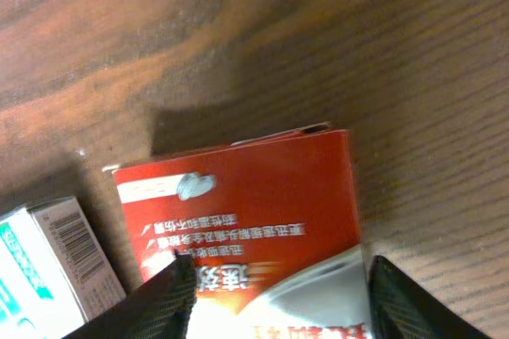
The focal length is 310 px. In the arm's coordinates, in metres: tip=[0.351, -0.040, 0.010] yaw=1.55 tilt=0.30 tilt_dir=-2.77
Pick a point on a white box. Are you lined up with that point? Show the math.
White box: at (51, 282)
Going straight down, the gripper lands at: (281, 280)
Gap right in the picture ≈ -0.081 m
Gap up in the picture ≈ -0.008 m
Picture right, in the arm's axes = (cos(yaw), sin(yaw)) = (cos(1.55), sin(1.55)) = (0.021, 1.000)
Picture up, in the arm's axes = (-sin(yaw), cos(yaw)) = (-1.000, 0.021)
Move = gap right · picture right + gap up · picture up = -0.081 · (0.021, 1.000) + (-0.008) · (-1.000, 0.021) = (0.006, -0.081) m
Goal = tip + move = (0.351, -0.040) + (0.006, -0.081) = (0.357, -0.121) m
Length of the move = √(0.006² + (-0.081)²) = 0.081 m
Lined up (within 0.02 m)? 0.081 ≥ 0.02, so no
